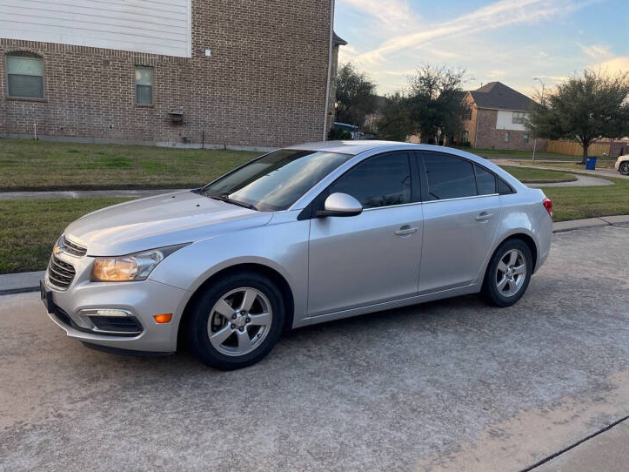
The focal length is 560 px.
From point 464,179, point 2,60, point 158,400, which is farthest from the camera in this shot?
point 2,60

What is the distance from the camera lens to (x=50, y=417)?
3.21 metres

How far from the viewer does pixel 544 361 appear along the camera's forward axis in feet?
13.9

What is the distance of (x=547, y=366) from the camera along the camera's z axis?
4146mm

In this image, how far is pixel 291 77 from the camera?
22.4m

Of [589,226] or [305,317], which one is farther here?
[589,226]

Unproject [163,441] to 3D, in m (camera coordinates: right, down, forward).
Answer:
(-0.81, 1.10, 3.01)

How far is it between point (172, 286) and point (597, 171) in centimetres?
3170

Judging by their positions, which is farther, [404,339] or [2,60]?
[2,60]

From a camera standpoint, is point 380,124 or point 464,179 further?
point 380,124

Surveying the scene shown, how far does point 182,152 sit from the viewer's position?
17.6 metres

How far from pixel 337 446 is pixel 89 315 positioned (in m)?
1.76

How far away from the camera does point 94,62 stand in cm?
1954

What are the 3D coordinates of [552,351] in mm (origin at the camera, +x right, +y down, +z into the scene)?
(1906, 921, 4432)

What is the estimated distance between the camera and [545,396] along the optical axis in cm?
366

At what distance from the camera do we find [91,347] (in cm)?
362

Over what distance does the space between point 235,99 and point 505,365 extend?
63.0ft

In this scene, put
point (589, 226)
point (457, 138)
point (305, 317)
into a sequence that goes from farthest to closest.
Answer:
point (457, 138) → point (589, 226) → point (305, 317)

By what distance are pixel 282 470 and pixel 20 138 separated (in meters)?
19.3

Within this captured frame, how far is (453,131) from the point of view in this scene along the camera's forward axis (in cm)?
4206

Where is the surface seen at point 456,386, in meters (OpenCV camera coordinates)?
(0.96, 1.02, 3.76)

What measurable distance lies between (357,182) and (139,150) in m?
14.2

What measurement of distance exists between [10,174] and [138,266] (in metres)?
8.65
